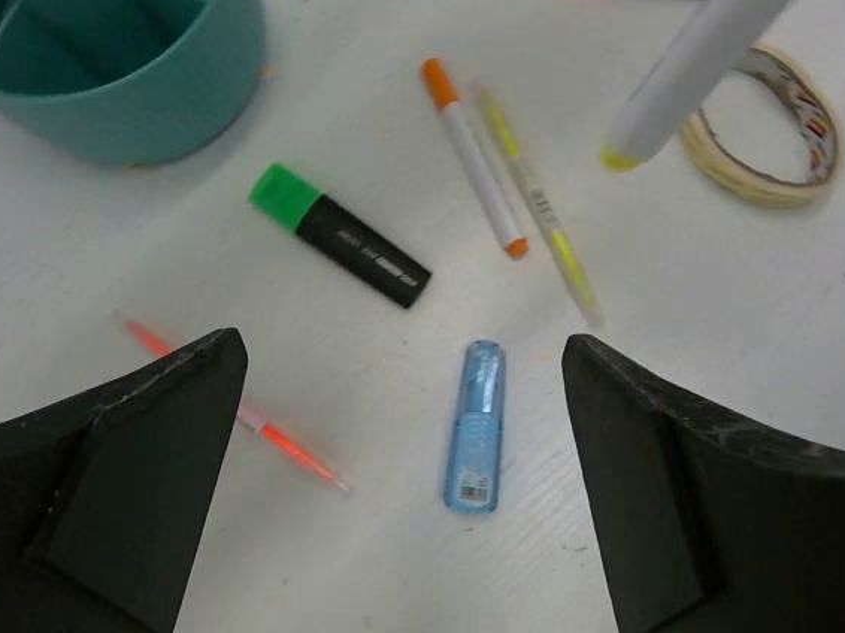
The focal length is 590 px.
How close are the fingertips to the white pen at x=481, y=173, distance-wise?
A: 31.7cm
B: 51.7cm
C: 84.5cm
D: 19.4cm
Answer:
D: 19.4cm
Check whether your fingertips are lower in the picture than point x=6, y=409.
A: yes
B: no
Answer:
B: no
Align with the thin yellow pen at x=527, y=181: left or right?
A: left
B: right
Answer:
B: right
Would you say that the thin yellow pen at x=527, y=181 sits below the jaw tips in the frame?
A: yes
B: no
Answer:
B: no
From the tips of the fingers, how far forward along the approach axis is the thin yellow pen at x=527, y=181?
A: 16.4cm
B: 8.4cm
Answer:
A: 16.4cm
